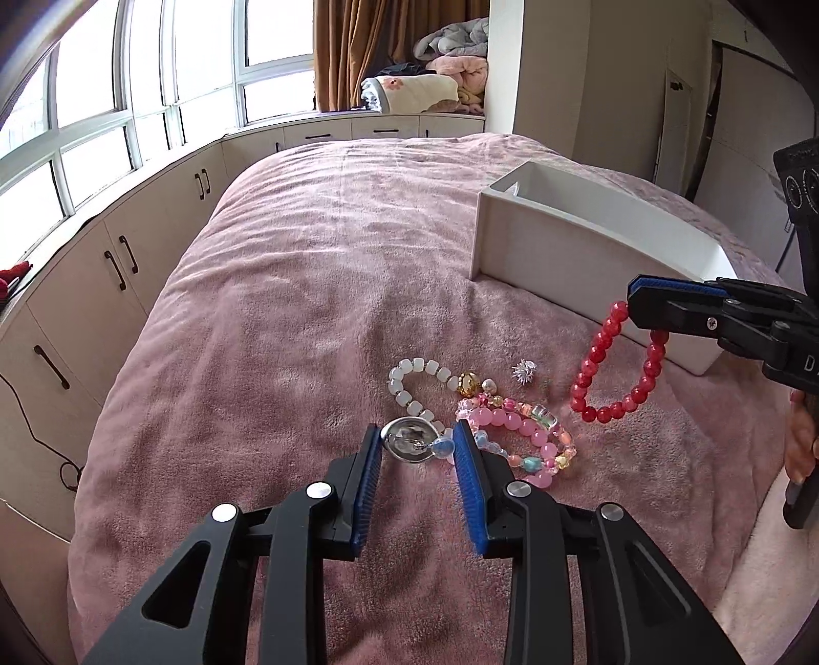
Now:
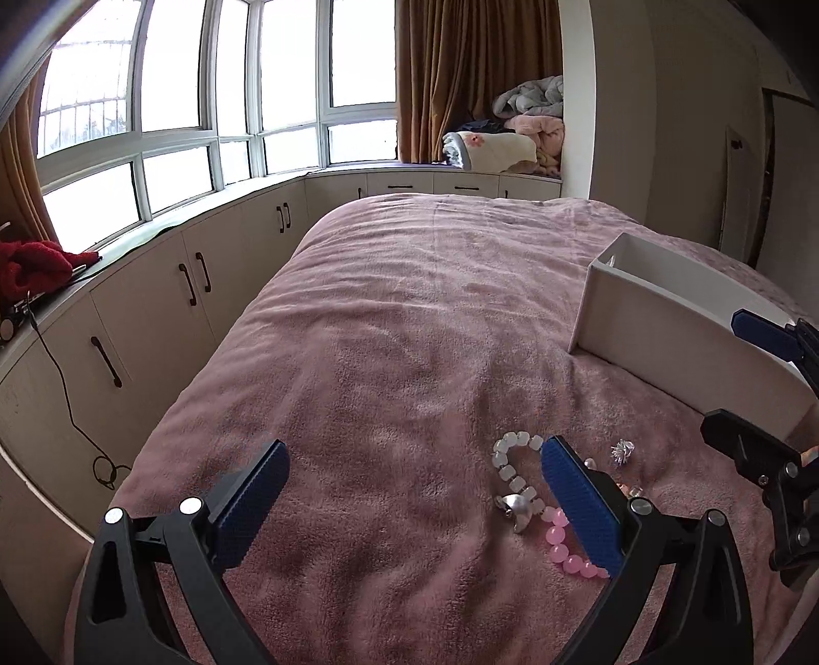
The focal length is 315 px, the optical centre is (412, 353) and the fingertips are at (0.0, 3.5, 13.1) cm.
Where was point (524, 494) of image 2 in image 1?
[422, 417]
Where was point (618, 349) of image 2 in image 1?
[520, 272]
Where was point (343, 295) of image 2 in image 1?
[250, 252]
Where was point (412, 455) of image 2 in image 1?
[312, 391]
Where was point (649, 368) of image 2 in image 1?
[555, 289]
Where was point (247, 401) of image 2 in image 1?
[169, 367]
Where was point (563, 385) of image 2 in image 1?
[460, 310]
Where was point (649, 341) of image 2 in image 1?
[551, 263]
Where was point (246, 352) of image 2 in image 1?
[167, 322]
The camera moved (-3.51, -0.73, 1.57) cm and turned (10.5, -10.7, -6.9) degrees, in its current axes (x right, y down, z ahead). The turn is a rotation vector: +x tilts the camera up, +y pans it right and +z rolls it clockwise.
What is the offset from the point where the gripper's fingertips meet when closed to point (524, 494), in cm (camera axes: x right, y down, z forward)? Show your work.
In image 1: (422, 417)
Lens distortion: too large to triangulate
Depth by eye ≈ 17.8 cm
Right of the camera ≈ 7.2 cm
Down from the camera ≈ 9.1 cm
From the fingertips = (right, down, depth) - fingertips = (7.2, 9.1, 17.8) - (0.0, 3.5, 13.1) = (7.2, 5.6, 4.7) cm
Is that point where the fingertips would close? no
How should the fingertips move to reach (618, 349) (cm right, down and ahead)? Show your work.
In image 1: (520, 272)
Lens distortion: too large to triangulate
Depth by eye ≈ 26.3 cm
Right of the camera ≈ 20.3 cm
Down from the camera ≈ -0.4 cm
From the fingertips = (right, down, depth) - fingertips = (20.3, -0.4, 26.3) - (0.0, 3.5, 13.1) = (20.3, -3.9, 13.2) cm
Is that point where the fingertips would close? no
